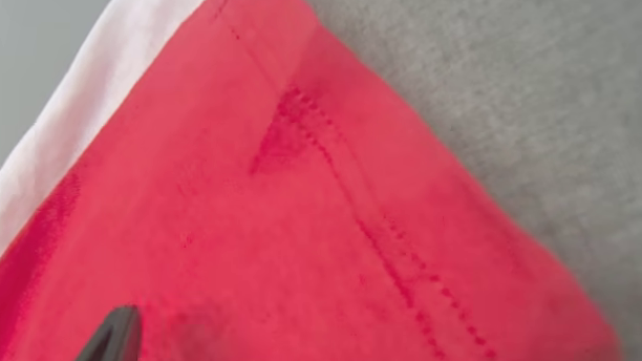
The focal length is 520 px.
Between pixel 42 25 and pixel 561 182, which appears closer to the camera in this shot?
pixel 561 182

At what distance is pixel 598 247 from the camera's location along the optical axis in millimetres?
77

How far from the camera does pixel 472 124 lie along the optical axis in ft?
0.323

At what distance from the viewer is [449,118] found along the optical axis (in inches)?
4.04

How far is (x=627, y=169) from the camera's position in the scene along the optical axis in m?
0.079

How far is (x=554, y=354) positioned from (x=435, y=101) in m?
0.052

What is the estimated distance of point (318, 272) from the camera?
9.9 centimetres

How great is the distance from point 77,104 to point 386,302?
4.48 inches

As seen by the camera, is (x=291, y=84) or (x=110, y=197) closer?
(x=291, y=84)

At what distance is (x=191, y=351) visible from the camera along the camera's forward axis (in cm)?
10.9

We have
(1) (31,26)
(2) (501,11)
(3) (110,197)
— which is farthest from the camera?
(1) (31,26)

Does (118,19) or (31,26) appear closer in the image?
(118,19)

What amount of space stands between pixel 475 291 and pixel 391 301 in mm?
14

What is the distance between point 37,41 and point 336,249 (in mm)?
613

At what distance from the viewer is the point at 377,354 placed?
8.6 centimetres

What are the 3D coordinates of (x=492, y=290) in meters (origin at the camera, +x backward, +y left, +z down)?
(-0.080, -0.025, 0.017)

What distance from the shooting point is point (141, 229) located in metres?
0.133

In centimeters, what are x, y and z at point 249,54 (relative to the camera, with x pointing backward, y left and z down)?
(-12.9, 1.8, -3.0)

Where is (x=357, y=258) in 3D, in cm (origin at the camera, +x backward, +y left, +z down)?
(-9.5, -0.6, 1.4)

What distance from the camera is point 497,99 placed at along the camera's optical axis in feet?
0.319

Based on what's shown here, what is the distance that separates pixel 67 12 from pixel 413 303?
599mm

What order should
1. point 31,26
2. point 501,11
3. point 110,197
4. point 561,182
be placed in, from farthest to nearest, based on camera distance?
1. point 31,26
2. point 110,197
3. point 501,11
4. point 561,182
